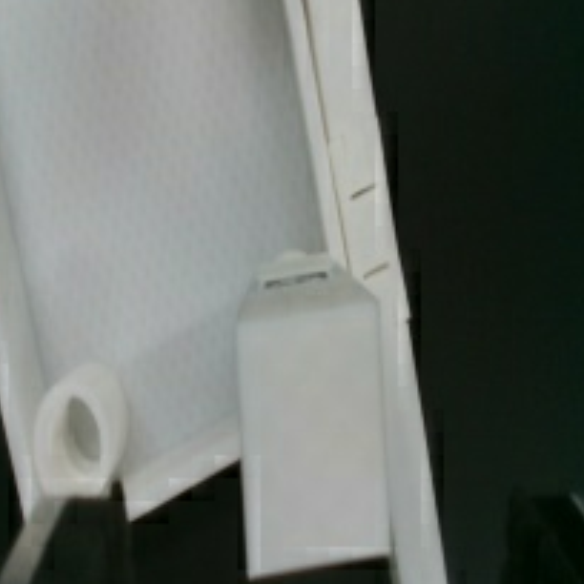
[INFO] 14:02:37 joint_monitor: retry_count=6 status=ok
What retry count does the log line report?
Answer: The log line reports a retry count of 6.
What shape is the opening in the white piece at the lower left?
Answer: Oval
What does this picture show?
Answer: It shows a close view of white objects, including a boxy block and a ring-shaped piece, beside a pale textured panel with a dark area to the right.
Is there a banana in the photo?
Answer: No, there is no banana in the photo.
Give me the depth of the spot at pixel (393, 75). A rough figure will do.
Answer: 218 mm
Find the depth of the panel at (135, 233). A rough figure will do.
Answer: 216 mm
